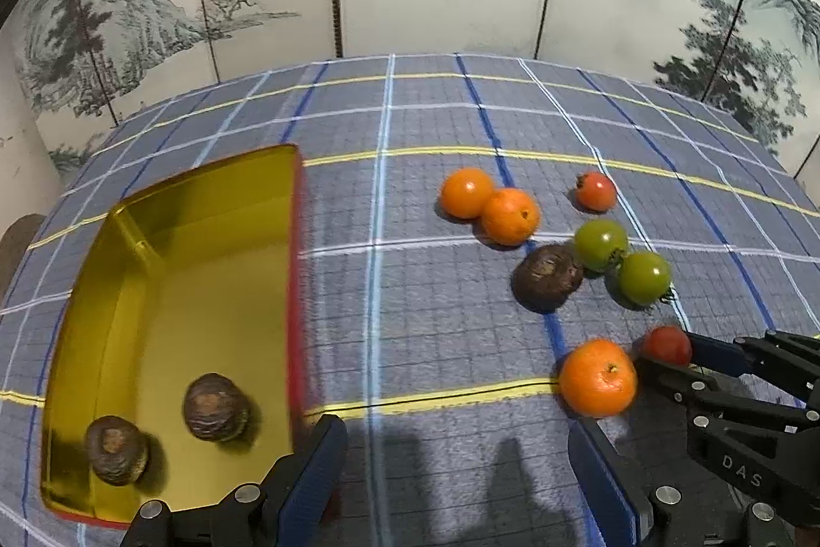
will need to grip the dark wrinkled fruit located at [548, 276], how wide is it
Reply in plain English.
Close to 0.043 m.
Distance of the dark wrinkled fruit located at [548, 276] relative to the orange located at [597, 375]? Reply in plain English.
My estimate is 0.065 m.
Figure out whether the dark wrinkled fruit located at [548, 276] or the orange located at [597, 375] is nearer the camera. Reply in plain English.
The orange.
